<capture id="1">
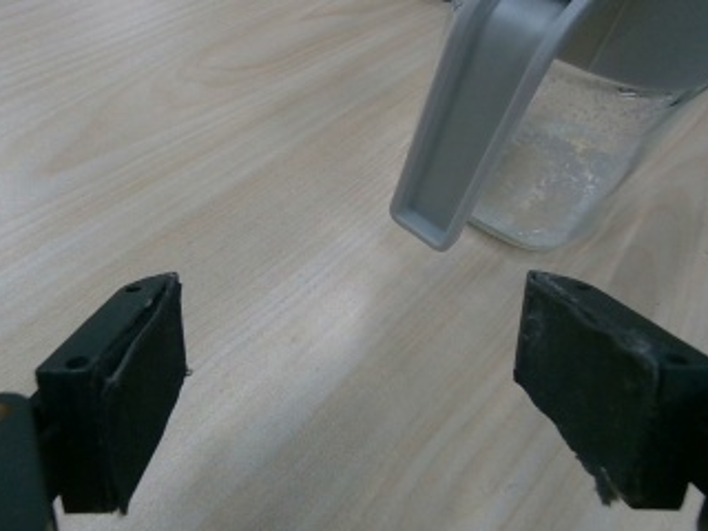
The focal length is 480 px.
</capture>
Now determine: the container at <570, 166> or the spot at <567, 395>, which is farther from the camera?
The container at <570, 166>.
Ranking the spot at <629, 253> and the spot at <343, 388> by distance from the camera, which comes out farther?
The spot at <629, 253>.
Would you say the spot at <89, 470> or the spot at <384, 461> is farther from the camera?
The spot at <384, 461>.
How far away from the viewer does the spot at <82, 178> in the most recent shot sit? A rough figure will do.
About 7 in.
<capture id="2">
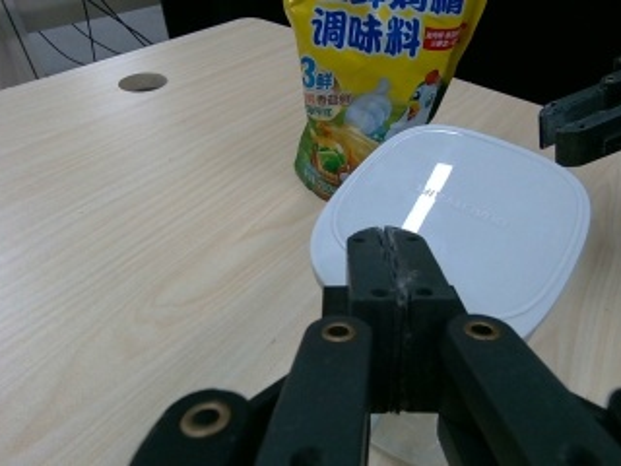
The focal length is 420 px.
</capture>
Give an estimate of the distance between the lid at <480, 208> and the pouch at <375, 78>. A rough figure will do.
About 6 in.
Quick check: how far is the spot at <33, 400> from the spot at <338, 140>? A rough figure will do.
About 9 in.
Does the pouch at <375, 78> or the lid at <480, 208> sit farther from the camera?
The pouch.
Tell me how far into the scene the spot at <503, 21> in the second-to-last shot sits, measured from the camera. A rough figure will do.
About 4 in.
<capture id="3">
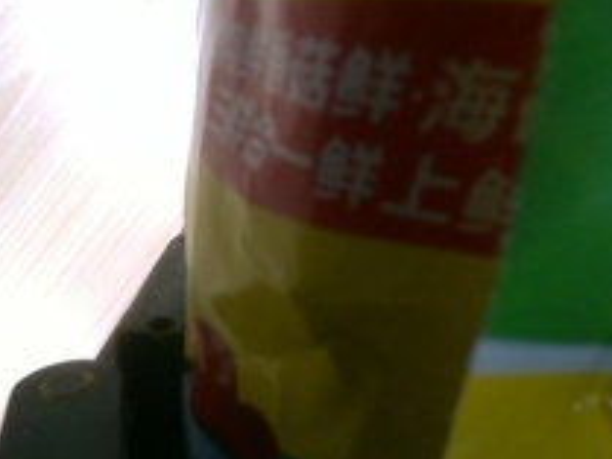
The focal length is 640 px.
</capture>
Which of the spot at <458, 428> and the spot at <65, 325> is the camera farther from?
The spot at <65, 325>.
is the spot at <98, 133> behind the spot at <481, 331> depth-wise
Yep.
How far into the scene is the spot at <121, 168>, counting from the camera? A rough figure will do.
About 14 in.
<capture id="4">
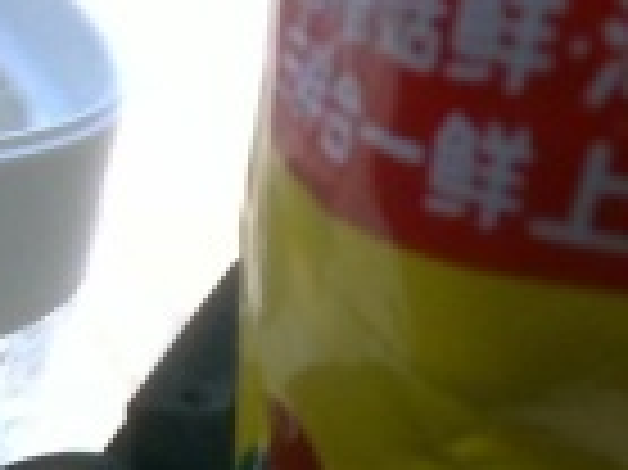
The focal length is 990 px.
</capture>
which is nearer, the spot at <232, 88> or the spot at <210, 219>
The spot at <210, 219>.
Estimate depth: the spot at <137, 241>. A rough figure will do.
About 11 in.
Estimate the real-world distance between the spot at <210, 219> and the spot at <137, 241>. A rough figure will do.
About 1 in.
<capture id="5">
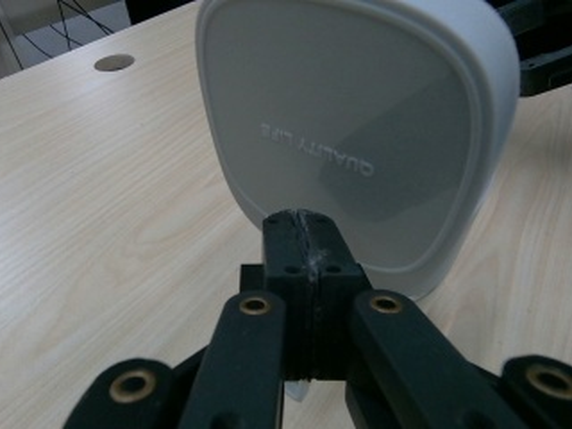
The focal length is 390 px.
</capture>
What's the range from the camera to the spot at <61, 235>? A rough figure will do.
About 10 in.
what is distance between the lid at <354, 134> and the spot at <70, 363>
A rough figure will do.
About 7 in.
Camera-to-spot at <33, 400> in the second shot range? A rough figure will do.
About 8 in.
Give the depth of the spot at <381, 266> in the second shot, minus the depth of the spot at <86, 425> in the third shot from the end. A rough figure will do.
1 in.
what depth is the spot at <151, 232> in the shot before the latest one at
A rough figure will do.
About 11 in.
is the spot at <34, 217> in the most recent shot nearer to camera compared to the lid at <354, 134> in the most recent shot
Nope.
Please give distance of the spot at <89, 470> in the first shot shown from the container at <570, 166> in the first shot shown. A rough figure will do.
About 6 in.
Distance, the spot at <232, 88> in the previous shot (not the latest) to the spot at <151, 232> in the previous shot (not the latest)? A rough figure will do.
About 3 in.
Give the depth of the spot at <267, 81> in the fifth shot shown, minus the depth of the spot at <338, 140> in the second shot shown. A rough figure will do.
-7 in.
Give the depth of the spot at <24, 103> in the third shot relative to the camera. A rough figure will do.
About 11 in.
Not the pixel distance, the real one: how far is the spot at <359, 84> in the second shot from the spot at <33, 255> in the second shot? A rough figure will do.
About 9 in.
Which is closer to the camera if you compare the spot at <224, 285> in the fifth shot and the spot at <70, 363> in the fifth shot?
The spot at <70, 363> in the fifth shot.
